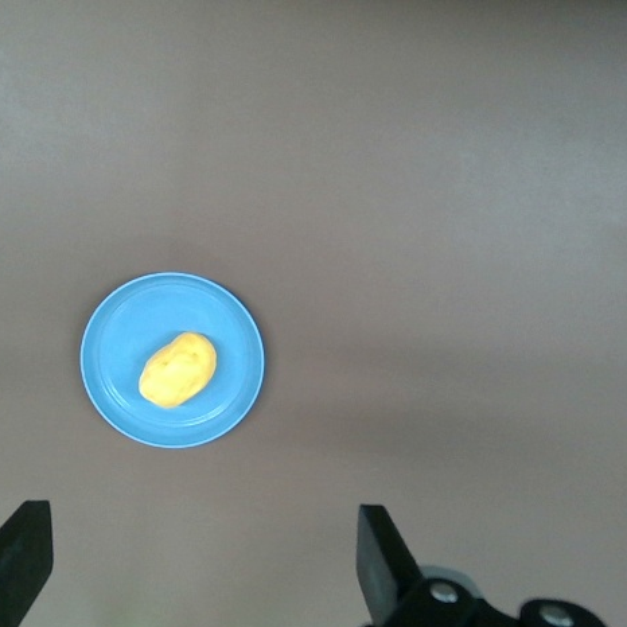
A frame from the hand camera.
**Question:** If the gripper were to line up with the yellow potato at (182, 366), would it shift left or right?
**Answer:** Left

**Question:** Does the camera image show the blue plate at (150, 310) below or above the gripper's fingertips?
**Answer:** Above

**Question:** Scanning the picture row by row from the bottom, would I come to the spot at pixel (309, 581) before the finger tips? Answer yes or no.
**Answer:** Yes

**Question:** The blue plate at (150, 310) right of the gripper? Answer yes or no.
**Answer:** No

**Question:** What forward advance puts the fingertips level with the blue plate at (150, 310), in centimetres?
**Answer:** Approximately 41.4 centimetres

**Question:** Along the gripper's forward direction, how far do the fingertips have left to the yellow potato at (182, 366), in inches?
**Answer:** Approximately 15.0 inches

